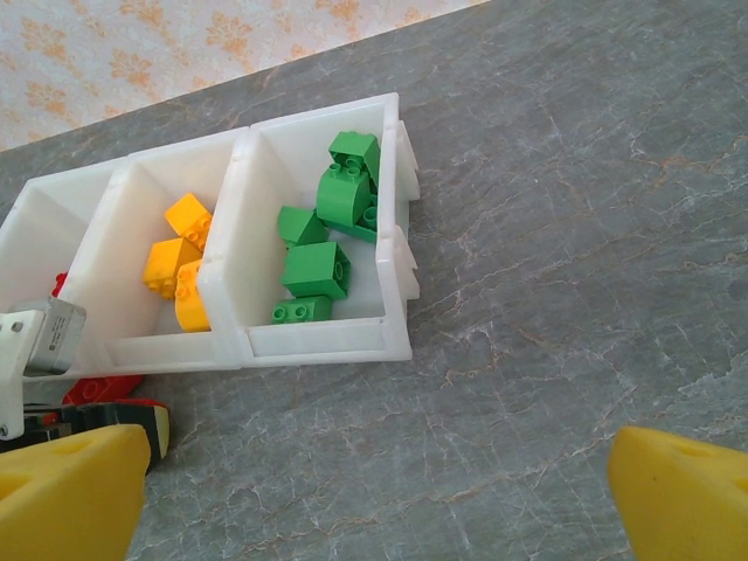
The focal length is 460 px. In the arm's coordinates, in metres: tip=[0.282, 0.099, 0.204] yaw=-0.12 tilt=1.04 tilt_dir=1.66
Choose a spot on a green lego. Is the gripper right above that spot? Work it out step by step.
Green lego: pixel (318, 268)
Where the gripper would land: (496, 516)
Offset right in the picture ≈ -0.098 m
Offset up in the picture ≈ 0.154 m
Picture right, in the arm's axes = (cos(yaw), sin(yaw)) = (cos(-0.12), sin(-0.12)) = (0.993, -0.120)
Picture up, in the arm's axes = (-sin(yaw), cos(yaw)) = (0.120, 0.993)
Move = offset right × picture right + offset up × picture up = -0.098 × (0.993, -0.120) + 0.154 × (0.120, 0.993) = (-0.079, 0.165) m
New position = tip + move = (0.282, 0.099) + (-0.079, 0.165) = (0.203, 0.264) m
Distance to move = √((-0.079)² + 0.165²) = 0.183 m
Lined up (within 0.02 m)? 0.183 ≥ 0.02, so no
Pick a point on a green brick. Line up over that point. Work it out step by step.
Green brick: pixel (299, 227)
Where the gripper would land: (496, 516)
Offset right in the picture ≈ -0.117 m
Offset up in the picture ≈ 0.195 m
Picture right, in the arm's axes = (cos(yaw), sin(yaw)) = (cos(-0.12), sin(-0.12)) = (0.993, -0.120)
Picture up, in the arm's axes = (-sin(yaw), cos(yaw)) = (0.120, 0.993)
Move = offset right × picture right + offset up × picture up = -0.117 × (0.993, -0.120) + 0.195 × (0.120, 0.993) = (-0.093, 0.208) m
New position = tip + move = (0.282, 0.099) + (-0.093, 0.208) = (0.189, 0.307) m
Distance to move = √((-0.093)² + 0.208²) = 0.228 m
Lined up to begin with (within 0.02 m)? 0.228 ≥ 0.02, so no
